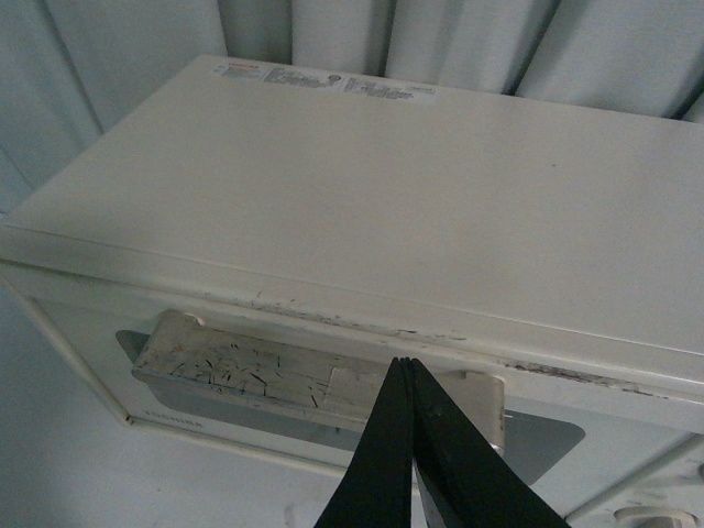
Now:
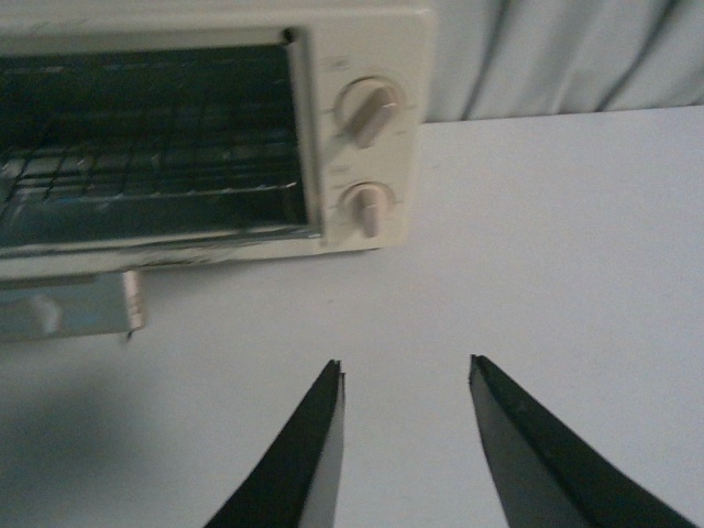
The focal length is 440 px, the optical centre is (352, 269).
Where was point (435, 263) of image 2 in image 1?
out of view
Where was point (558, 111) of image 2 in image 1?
out of view
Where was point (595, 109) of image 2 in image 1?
out of view
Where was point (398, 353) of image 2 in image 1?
out of view
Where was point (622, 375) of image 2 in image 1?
out of view
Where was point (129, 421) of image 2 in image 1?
out of view
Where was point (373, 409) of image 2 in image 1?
out of view
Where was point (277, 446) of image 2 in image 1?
on the gripper
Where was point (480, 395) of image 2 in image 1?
on the gripper
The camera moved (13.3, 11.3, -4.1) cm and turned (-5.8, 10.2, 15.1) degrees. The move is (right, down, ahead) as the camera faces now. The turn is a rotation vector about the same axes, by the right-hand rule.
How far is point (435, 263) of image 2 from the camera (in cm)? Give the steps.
Same point in image 1: out of view, so can't triangulate
Depth: about 37.9 cm
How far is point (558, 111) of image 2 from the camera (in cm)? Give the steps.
Same point in image 1: out of view, so can't triangulate
Depth: about 52.5 cm
